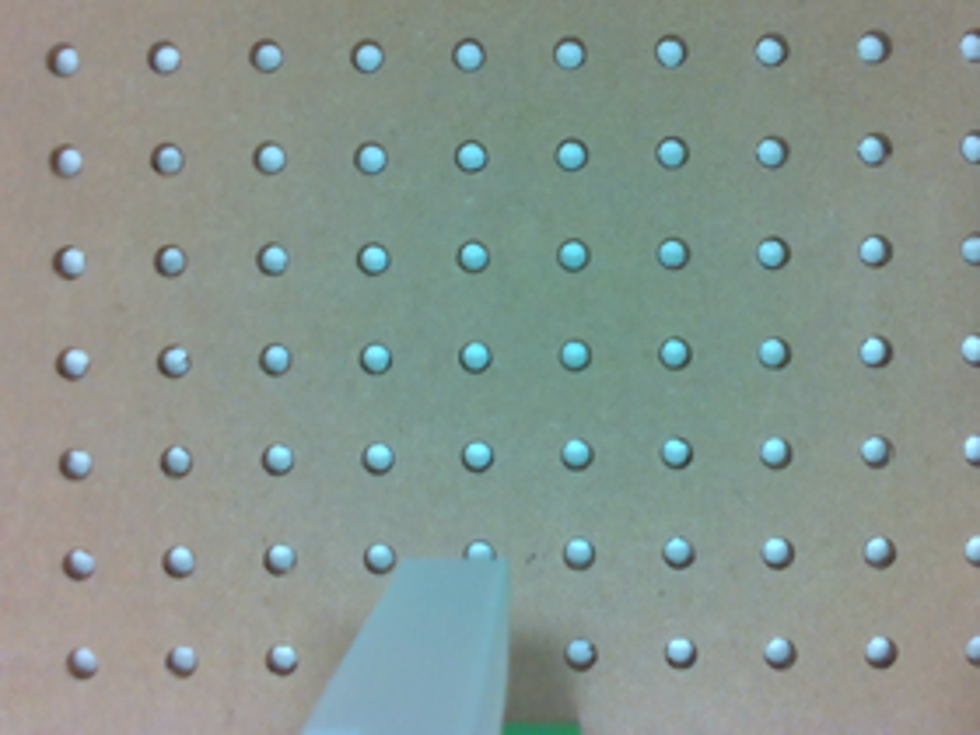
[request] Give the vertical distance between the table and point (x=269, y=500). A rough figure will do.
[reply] Its height is 0 mm.
